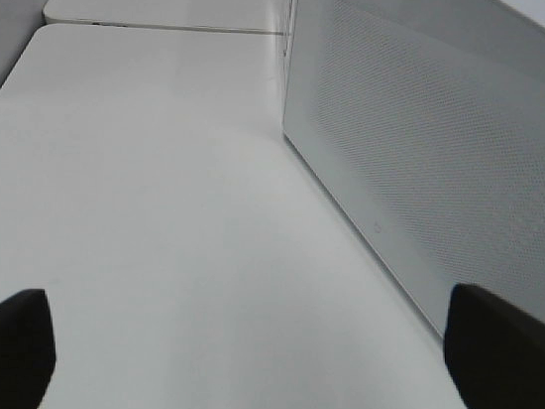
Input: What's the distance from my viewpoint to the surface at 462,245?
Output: About 13.2 in
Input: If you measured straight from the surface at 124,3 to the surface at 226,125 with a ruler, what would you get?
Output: About 12.5 in
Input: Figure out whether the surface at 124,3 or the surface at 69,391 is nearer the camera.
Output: The surface at 69,391
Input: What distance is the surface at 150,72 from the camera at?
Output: About 23.7 in
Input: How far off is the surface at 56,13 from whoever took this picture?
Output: About 27.1 in
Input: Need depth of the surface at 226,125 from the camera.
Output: About 21.4 in
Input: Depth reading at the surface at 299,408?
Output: About 13.5 in
